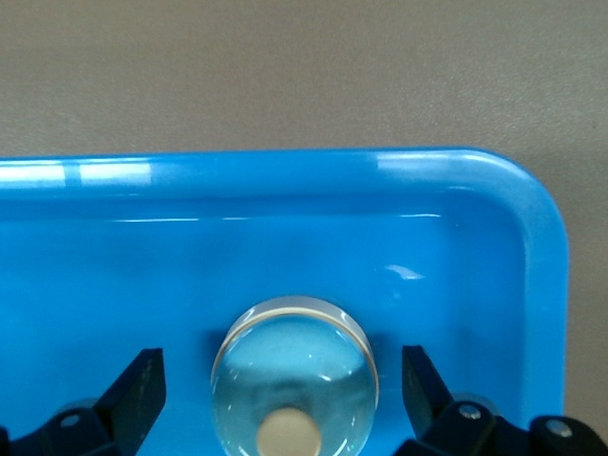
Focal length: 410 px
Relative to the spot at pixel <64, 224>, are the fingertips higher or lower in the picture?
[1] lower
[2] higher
[1]

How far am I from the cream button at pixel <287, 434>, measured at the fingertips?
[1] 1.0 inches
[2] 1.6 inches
[2]

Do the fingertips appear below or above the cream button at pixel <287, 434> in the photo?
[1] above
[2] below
[1]

